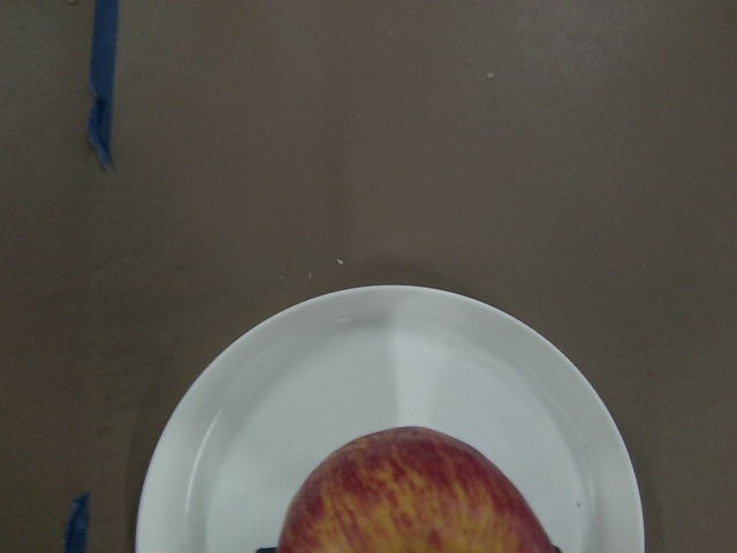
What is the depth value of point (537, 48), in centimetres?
23.7 centimetres
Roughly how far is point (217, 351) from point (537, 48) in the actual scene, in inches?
7.5 inches
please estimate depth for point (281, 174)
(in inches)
8.9 inches
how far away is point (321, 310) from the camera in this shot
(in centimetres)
20.3 centimetres
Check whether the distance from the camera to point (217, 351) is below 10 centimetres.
No
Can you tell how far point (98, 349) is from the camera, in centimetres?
21.6 centimetres
